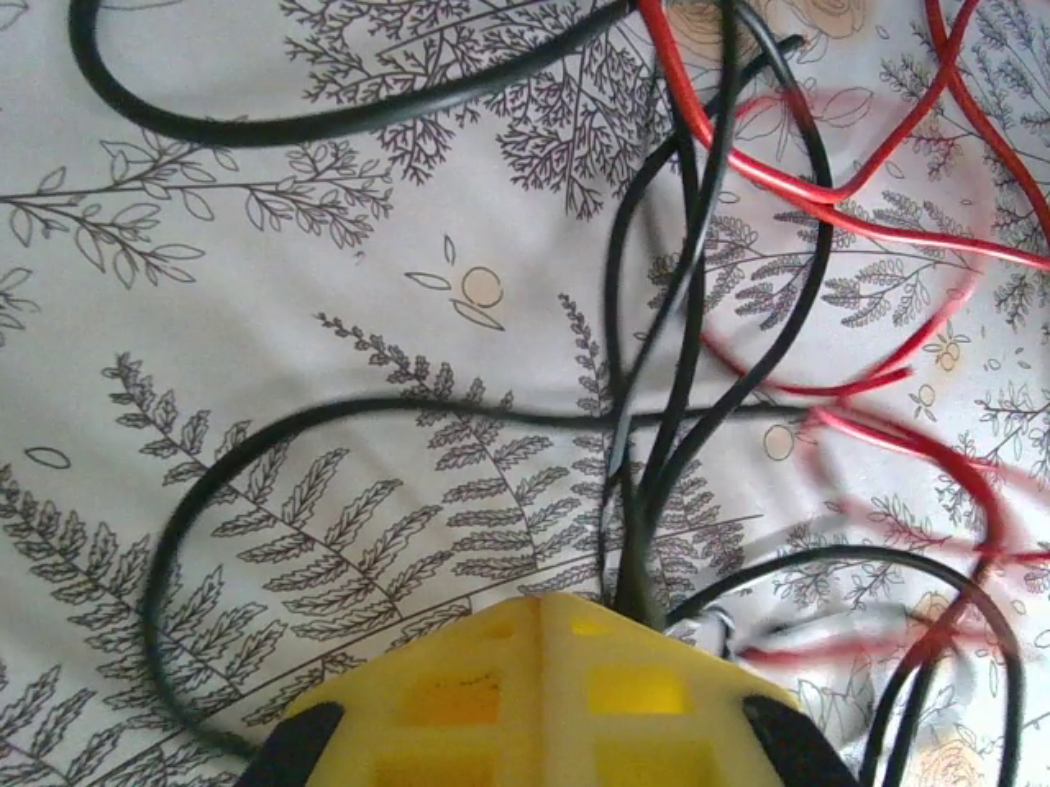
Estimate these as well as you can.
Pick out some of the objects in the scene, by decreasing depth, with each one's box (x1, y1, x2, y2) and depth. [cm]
red cable: [924, 0, 1050, 238]; 17.4 cm
red cable: [701, 269, 983, 397]; 15.3 cm
red cable: [810, 415, 1050, 564]; 15.1 cm
red cable: [746, 402, 1007, 666]; 15.0 cm
red cable: [638, 0, 1050, 269]; 14.6 cm

